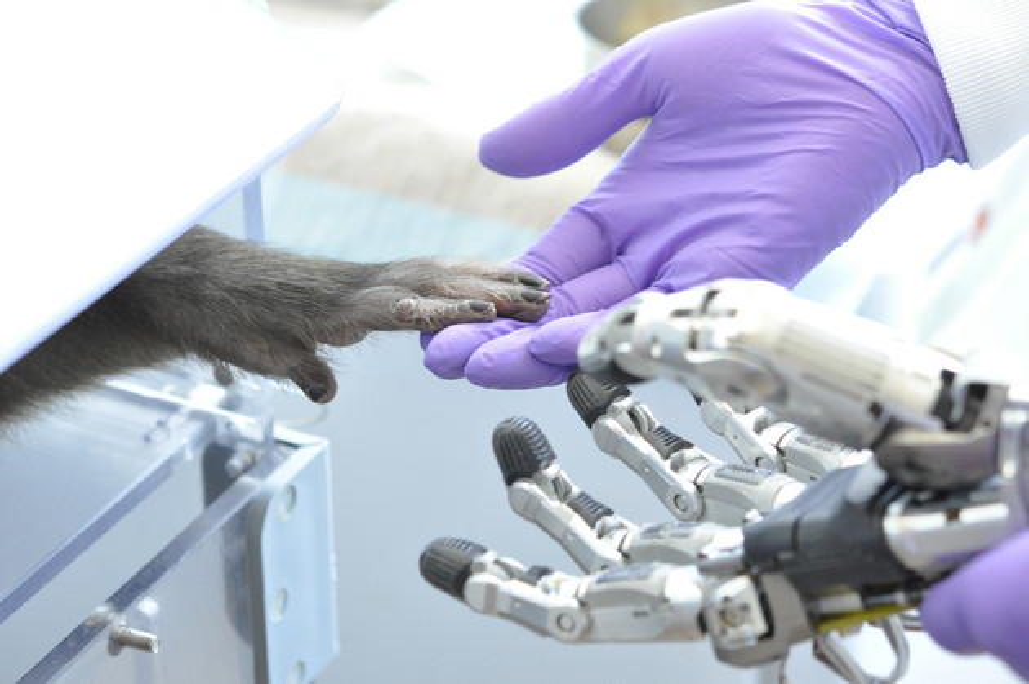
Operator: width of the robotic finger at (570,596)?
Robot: 2.1 centimeters
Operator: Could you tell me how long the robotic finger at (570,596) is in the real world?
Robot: 9.5 centimeters
